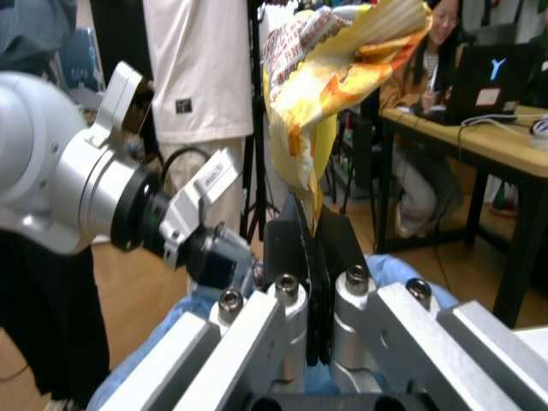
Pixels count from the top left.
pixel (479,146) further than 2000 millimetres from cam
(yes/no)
No.
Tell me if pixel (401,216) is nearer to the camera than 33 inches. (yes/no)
No.
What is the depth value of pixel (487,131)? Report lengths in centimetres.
Estimated at 112.1 centimetres.
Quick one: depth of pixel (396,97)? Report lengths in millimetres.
1657 millimetres or so.
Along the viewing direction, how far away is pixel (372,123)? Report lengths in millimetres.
The depth is 1766 millimetres.
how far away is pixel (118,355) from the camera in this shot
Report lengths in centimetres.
That's 126.5 centimetres.
